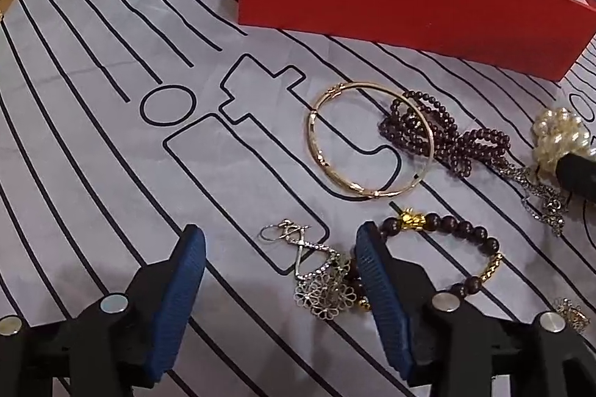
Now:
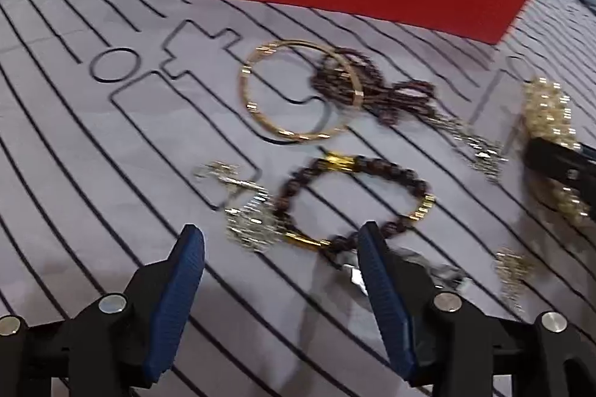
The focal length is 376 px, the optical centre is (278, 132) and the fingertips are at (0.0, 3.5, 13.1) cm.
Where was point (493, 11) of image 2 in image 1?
[556, 47]
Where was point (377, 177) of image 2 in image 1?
[450, 235]
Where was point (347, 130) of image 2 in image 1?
[420, 184]
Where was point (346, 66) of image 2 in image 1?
[418, 112]
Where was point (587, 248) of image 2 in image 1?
out of view
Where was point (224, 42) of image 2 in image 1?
[287, 81]
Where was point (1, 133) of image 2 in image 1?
[41, 177]
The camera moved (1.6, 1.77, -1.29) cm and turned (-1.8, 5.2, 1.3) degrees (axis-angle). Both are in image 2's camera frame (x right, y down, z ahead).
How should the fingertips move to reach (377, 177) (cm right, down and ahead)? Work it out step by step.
Same point in image 1: (450, 235)
Lens distortion: too large to triangulate
Depth by eye ≈ 16.8 cm
Right of the camera ≈ 4.6 cm
Down from the camera ≈ 2.1 cm
Offset = (right, down, depth) - fingertips = (4.6, 2.1, 16.8) - (0.0, 3.5, 13.1) = (4.6, -1.4, 3.7) cm
Would the fingertips close on that exact spot? no
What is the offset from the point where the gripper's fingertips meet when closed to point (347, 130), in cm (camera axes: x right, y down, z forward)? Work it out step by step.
Same point in image 1: (420, 184)
Lens distortion: small
Corrected for the turn = (420, 184) rotated by (1.8, -5.2, -1.3) degrees = (383, 168)
Disparity in y = 168 - 130 = 38 px
Pixels from centre = 168 - 132 = 36 px
Depth = (focal length · move down - pixels from centre · move ahead) / disparity = (376 · 1.77 - 36 · (-1.29)) / 38 = (665.52 - (-46.44)) / 38 = 711.96 / 38 = 18.7 cm
Right of the camera = (x - centre x) · depth / focal length = (347 - 278) · 18.7 / 376 = 3.4 cm
Down from the camera = (y - centre y) · depth / focal length = (130 - 132) · 18.7 / 376 = -0.1 cm
Offset = (right, down, depth) - fingertips = (3.4, -0.1, 18.7) - (0.0, 3.5, 13.1) = (3.4, -3.6, 5.6) cm
Would the fingertips close on that exact spot? no
